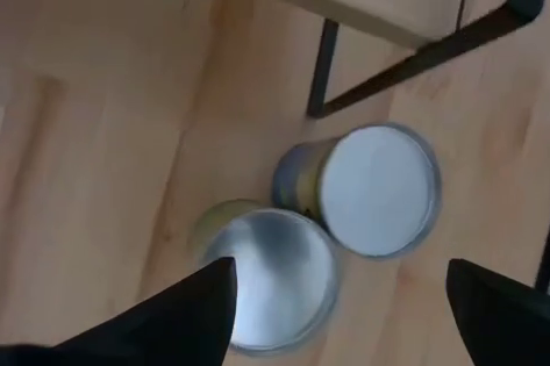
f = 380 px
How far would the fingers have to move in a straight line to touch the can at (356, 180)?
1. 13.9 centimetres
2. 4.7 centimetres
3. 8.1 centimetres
3
